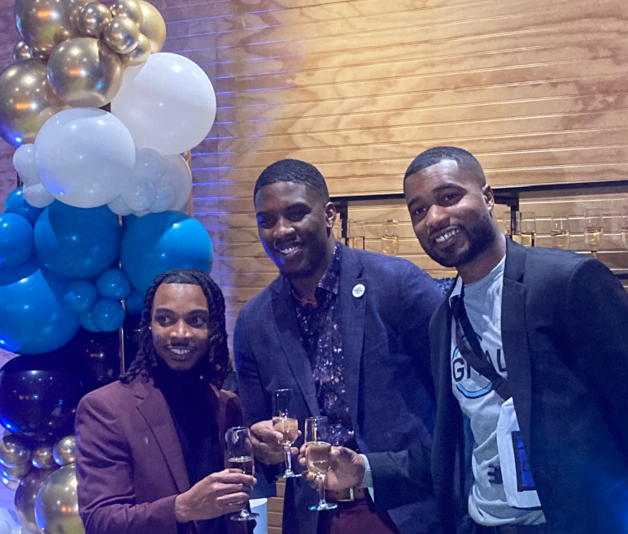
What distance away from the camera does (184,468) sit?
2.30 m

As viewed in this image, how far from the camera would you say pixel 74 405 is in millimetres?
3006

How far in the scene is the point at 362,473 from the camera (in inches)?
90.4

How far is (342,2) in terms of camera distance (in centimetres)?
425

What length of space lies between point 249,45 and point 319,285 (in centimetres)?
248

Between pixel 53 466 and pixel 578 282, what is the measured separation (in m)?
2.37

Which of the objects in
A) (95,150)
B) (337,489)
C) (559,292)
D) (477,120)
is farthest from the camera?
(477,120)

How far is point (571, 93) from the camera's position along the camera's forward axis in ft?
12.5

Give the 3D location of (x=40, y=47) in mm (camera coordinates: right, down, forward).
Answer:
(-1156, -928, 3025)

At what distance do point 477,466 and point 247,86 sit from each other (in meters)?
3.16

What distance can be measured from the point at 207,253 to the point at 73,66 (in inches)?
36.8

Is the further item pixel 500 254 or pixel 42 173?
pixel 42 173

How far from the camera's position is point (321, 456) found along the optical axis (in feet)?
7.08

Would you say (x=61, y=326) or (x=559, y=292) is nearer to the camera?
(x=559, y=292)

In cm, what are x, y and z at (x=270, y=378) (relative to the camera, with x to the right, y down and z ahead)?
(-15, 39, 252)

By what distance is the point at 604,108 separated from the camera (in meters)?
3.75

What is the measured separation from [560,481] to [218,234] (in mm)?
3143

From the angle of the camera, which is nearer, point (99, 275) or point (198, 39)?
point (99, 275)

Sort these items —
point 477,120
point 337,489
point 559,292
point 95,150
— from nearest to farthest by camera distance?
point 559,292 < point 337,489 < point 95,150 < point 477,120

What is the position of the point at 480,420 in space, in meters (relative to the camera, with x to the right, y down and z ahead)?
(0.46, 0.43, 1.99)

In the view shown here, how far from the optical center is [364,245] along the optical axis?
4.11 metres

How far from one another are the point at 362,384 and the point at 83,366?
4.36 feet

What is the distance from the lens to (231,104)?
15.0ft
